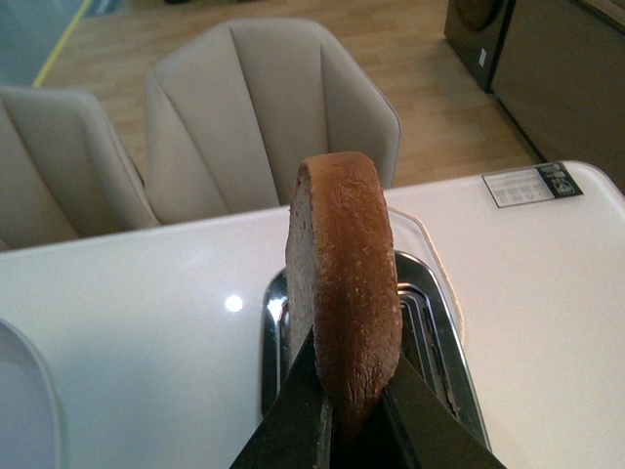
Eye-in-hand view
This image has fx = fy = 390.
Question: Which is at less depth: point 238,156 or point 573,243?
A: point 238,156
B: point 573,243
Answer: B

Question: How far off is point 112,140 from whoever took this picture?
A: 39 cm
B: 66 cm
C: 14 cm
D: 23 cm
Answer: B

Question: which is deeper point 515,211 or point 270,43
A: point 270,43
B: point 515,211
Answer: A

